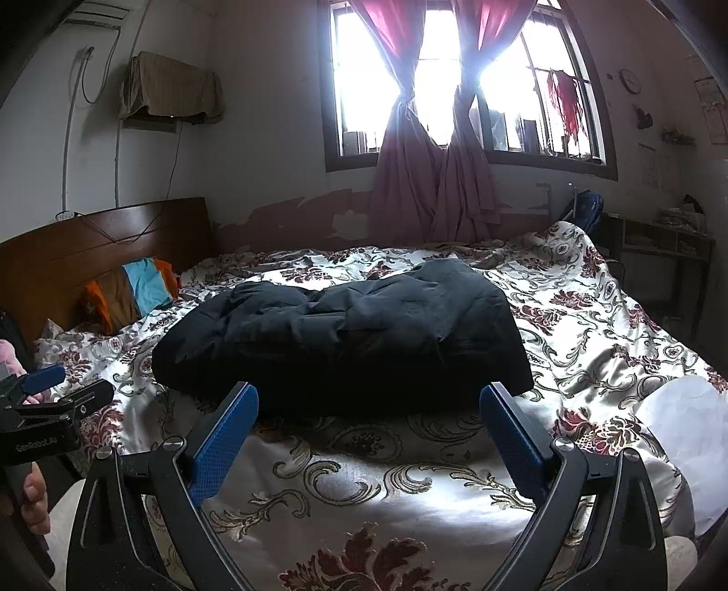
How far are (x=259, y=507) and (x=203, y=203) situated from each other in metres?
1.904

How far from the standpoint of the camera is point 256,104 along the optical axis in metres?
1.345

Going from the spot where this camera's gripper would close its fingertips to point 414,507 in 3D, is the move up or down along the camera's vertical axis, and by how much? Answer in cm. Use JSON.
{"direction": "down", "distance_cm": 12.7}

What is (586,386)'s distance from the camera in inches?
13.03

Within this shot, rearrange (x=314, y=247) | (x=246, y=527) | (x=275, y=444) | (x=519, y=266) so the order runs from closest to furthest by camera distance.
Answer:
(x=246, y=527)
(x=275, y=444)
(x=519, y=266)
(x=314, y=247)

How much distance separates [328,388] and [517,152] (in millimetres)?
1530

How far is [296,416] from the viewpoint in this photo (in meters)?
0.307

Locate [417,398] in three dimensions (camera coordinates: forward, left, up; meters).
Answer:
(0.279, -0.050, -0.097)

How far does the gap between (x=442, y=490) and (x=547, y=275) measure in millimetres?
981

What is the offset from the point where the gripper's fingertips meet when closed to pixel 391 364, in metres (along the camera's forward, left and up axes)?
(0.151, -0.021, -0.023)

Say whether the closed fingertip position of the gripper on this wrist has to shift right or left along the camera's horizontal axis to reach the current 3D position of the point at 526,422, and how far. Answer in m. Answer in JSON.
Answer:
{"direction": "right", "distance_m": 0.050}

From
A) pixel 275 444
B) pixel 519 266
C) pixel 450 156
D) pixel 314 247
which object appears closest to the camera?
pixel 275 444

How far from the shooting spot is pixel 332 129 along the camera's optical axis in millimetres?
1345

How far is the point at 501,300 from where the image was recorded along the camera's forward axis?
31.7 centimetres

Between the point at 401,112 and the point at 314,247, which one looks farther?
the point at 314,247

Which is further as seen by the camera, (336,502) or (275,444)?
(275,444)

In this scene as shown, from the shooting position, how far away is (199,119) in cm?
134.2

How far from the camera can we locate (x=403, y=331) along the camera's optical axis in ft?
0.966

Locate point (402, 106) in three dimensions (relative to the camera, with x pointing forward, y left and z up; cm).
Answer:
(122.6, -18.0, 108.4)

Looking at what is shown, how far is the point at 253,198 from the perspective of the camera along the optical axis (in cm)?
155.1

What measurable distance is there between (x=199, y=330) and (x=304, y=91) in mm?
1622

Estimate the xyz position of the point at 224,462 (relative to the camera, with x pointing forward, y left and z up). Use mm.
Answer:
(76, 50, -54)

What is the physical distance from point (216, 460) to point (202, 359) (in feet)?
0.998

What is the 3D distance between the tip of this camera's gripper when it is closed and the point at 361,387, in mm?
163

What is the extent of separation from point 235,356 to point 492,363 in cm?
29.8

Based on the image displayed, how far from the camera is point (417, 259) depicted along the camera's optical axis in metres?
1.130

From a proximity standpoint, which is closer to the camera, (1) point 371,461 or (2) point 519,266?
(1) point 371,461
